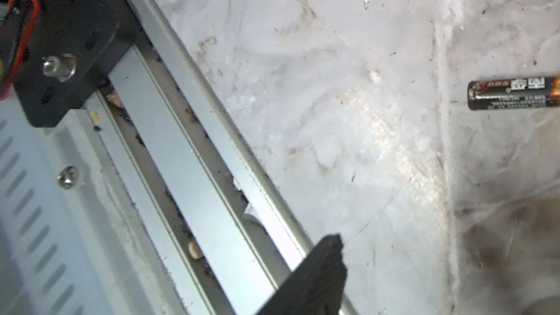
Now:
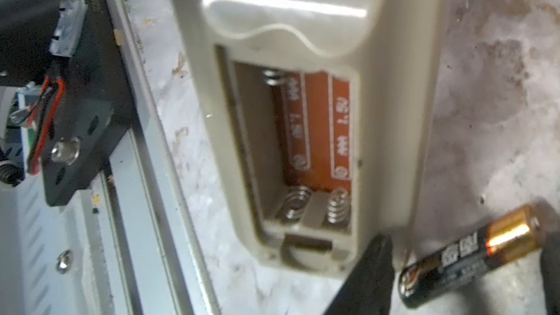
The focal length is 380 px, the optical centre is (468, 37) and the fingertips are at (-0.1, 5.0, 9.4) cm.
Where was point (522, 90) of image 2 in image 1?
out of view
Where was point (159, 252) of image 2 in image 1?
[193, 153]
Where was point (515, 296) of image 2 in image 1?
out of view
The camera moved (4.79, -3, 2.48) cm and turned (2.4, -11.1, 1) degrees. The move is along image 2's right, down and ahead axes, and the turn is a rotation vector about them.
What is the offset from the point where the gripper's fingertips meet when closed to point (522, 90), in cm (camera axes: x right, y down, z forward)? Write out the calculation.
In image 1: out of view, so can't triangulate
Depth ≈ 11.1 cm
Right of the camera = (x - centre x) × depth / focal length = (522 - 468) × 11.1 / 380 = 1.6 cm
Down from the camera = (y - centre y) × depth / focal length = (90 - 37) × 11.1 / 380 = 1.5 cm
From the fingertips = (right, down, depth) - fingertips = (1.6, 1.5, 11.1) - (-0.1, 5.0, 9.4) = (1.7, -3.5, 1.7) cm
Would the fingertips close on that exact spot? no
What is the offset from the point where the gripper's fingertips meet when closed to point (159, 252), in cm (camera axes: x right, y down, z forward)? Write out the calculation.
In image 1: (193, 153)
Lens distortion: small
Corrected for the turn = (193, 153) rotated by (-2.4, 11.1, -1) degrees = (292, 161)
Parallax in x = 292 - 159 = 133 px
Pixels from centre = 292 - 468 = -176 px
Depth = (focal length × move right - pixels from centre × move ahead) / parallax = (380 × 4.79 - (-176) × 2.48) / 133 = (1820.2 - (-436.48)) / 133 = 2256.68 / 133 = 17.0 cm
Right of the camera ≈ -13.9 cm
Down from the camera ≈ 9.0 cm
From the fingertips = (right, down, depth) - fingertips = (-13.9, 9.0, 17.0) - (-0.1, 5.0, 9.4) = (-13.8, 4.0, 7.6) cm
Would the fingertips close on that exact spot? no
